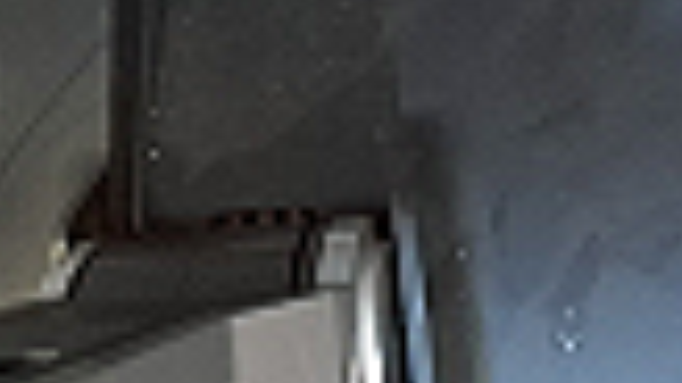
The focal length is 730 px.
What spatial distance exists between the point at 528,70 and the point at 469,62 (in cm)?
3.2

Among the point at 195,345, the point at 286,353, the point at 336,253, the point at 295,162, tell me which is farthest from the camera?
the point at 295,162

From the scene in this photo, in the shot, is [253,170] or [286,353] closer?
[286,353]

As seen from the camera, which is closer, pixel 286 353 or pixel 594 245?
pixel 286 353

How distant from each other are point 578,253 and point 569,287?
1.8 cm

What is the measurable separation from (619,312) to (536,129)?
0.333 feet

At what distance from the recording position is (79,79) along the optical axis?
0.486 metres

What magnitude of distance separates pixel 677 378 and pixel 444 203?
13.8cm

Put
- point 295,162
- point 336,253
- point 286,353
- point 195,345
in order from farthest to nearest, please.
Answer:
point 295,162 → point 336,253 → point 286,353 → point 195,345

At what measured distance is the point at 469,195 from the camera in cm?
40.8

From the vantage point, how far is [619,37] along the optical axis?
0.396 metres

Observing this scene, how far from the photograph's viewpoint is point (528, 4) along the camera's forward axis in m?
0.411

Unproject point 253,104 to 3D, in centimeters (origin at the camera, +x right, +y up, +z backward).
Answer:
(-5.9, 5.8, -47.9)

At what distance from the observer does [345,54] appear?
470 mm

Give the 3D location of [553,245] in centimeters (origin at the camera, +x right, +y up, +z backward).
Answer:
(11.0, -2.7, -39.5)

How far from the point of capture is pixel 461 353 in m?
0.400

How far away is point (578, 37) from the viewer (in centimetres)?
40.2

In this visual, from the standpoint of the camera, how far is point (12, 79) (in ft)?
1.646

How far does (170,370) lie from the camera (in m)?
0.216

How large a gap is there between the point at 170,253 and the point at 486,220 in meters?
0.170

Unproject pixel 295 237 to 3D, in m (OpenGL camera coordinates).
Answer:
(-0.023, -0.022, -0.364)

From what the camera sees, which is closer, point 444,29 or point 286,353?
point 286,353

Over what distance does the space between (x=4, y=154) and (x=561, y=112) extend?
1.215 ft
